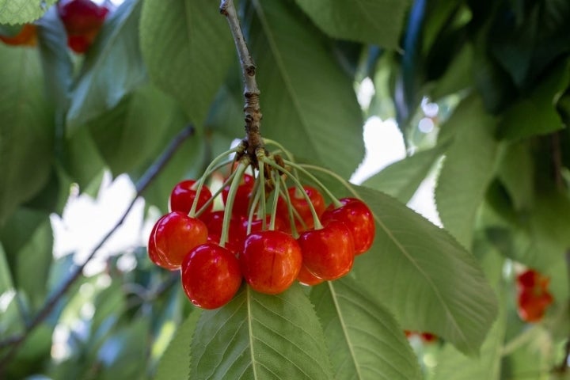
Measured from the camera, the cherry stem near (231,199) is 0.285 m away.
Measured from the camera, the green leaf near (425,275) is 0.344 m away.
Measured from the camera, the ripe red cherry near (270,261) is 0.270 m away.
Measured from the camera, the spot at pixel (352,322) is 0.328 m away.
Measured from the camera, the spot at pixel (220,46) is 0.376 m away.
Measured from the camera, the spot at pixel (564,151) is 0.458 m away.
